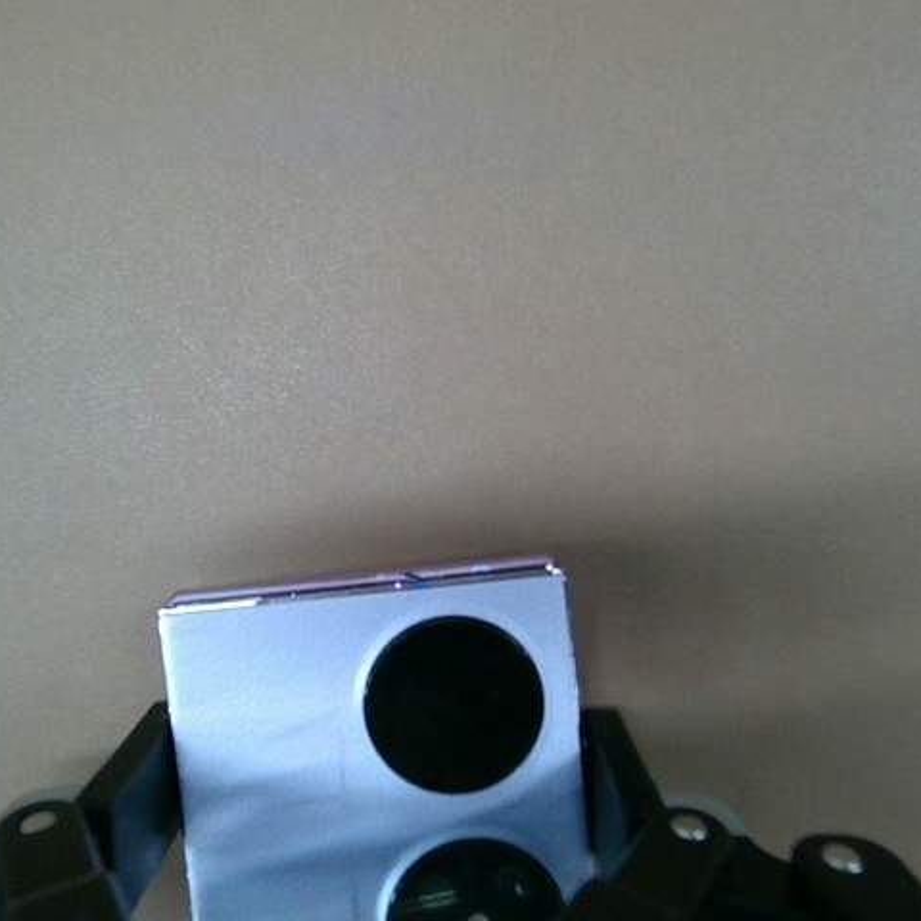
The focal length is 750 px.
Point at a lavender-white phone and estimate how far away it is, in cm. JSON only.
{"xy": [371, 739], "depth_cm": 13.1}
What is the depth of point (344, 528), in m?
0.149
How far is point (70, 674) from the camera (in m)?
0.149
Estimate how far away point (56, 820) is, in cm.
10.9
